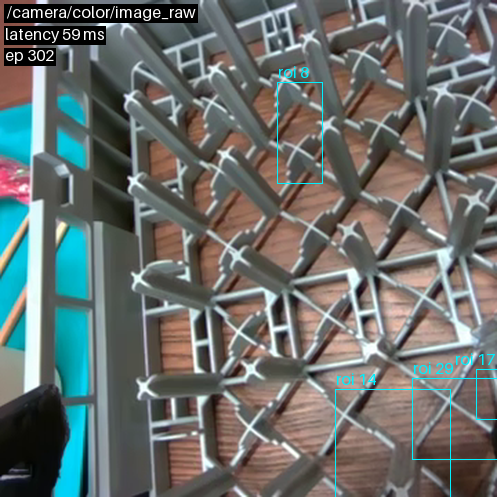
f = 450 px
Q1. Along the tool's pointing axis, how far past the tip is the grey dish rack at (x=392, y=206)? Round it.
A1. 7 in

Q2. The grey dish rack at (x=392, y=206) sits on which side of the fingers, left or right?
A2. Right

